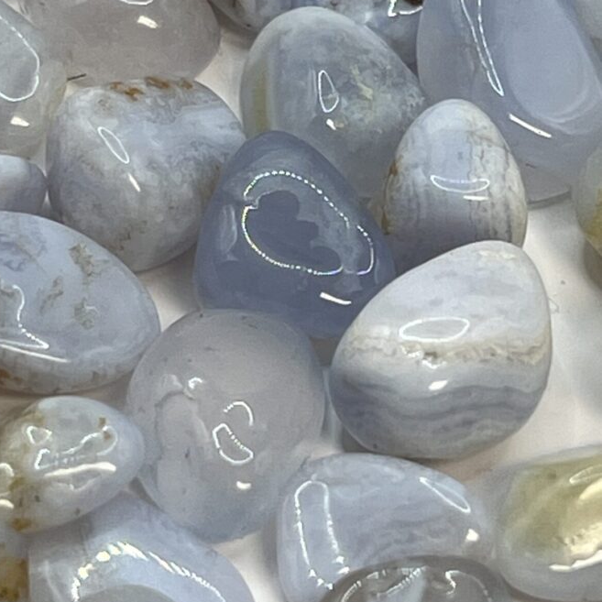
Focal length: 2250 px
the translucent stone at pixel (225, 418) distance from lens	225mm
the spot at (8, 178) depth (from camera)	239mm
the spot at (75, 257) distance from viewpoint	234mm
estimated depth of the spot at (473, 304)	227mm
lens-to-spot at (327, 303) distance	234mm
